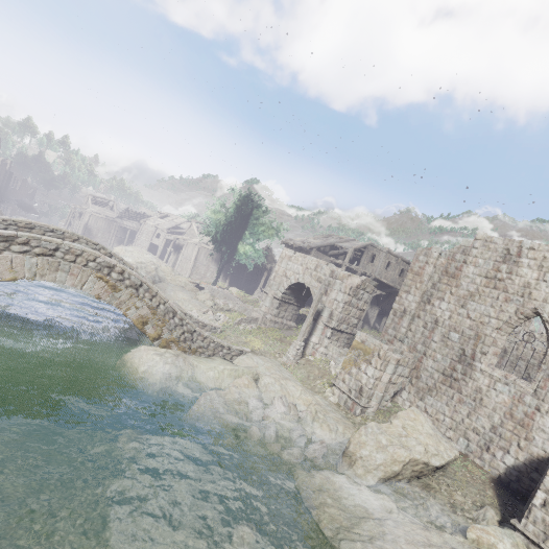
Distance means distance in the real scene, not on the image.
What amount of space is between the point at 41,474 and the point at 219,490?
474cm

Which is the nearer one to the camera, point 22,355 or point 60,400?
point 60,400

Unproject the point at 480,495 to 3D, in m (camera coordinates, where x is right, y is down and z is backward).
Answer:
(7.61, 8.18, -11.76)

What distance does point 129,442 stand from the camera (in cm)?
1032

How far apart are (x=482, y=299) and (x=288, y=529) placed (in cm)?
1296

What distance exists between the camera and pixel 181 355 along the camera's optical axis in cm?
1606

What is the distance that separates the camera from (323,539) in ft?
28.6

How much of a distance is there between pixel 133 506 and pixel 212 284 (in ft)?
117

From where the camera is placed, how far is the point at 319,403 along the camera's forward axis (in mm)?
15860

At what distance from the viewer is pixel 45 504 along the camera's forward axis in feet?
24.5

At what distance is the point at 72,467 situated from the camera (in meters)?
8.77

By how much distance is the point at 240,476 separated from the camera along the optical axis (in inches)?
408

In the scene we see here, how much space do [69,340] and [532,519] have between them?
63.8 feet

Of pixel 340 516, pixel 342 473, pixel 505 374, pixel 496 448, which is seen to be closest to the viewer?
pixel 340 516

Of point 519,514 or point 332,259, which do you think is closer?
point 519,514

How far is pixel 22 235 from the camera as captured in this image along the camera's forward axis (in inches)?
478

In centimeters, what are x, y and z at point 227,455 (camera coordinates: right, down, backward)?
(-166, 637, -1124)

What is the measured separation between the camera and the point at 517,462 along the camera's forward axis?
41.1 ft

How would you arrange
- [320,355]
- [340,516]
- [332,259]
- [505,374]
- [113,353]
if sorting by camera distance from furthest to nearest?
[332,259] → [320,355] → [113,353] → [505,374] → [340,516]

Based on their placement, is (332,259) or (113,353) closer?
(113,353)

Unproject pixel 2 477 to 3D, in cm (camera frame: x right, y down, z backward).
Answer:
(-661, 496, -778)

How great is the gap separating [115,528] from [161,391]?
21.9 ft

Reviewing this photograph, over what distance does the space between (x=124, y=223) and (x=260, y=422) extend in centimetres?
6503
